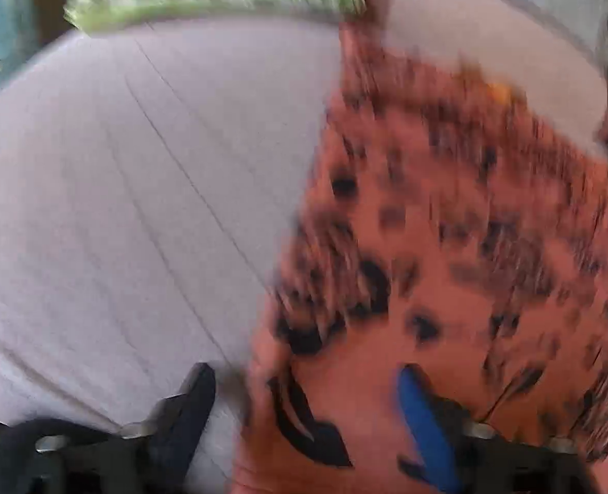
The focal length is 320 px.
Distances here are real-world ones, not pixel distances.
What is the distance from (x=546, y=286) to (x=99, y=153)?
0.994 ft

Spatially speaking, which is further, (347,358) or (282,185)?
(282,185)

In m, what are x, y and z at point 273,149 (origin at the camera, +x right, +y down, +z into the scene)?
(-0.019, -0.061, 0.191)

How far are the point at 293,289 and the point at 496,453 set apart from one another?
9.9 centimetres

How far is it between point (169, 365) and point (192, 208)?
0.080m

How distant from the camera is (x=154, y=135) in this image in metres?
0.187

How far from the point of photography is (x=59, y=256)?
12.5 cm

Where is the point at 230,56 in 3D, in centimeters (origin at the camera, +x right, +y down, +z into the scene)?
(-7.6, -20.5, 28.6)

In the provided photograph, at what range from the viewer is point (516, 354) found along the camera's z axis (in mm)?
127

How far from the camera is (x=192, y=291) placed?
127 millimetres

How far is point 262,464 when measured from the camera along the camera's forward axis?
0.089 metres

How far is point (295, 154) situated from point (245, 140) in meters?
0.034

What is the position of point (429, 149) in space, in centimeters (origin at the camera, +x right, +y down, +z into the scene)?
(9.3, -7.5, 21.7)

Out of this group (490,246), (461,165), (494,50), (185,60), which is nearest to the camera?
(490,246)

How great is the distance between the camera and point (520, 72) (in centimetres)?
48.2

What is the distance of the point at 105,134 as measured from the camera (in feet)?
0.608

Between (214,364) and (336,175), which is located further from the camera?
(336,175)

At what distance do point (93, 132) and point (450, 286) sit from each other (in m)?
0.256

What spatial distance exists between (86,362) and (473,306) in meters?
0.181

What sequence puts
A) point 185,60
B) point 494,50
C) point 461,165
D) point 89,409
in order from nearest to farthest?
point 89,409
point 461,165
point 185,60
point 494,50

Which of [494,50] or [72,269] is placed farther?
[494,50]

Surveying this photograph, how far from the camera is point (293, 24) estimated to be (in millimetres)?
395

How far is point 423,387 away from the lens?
9.2 centimetres
